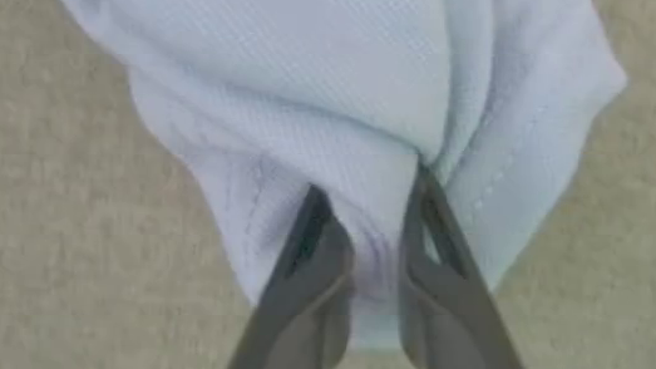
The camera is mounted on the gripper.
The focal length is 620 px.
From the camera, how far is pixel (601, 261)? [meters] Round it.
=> 0.13 meters
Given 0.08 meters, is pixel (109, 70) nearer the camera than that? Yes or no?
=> No
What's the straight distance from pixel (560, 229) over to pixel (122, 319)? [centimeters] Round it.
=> 9 centimeters
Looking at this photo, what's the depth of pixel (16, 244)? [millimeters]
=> 129 millimeters
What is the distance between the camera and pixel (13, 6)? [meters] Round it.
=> 0.11 meters
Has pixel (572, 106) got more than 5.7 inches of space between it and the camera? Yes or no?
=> No
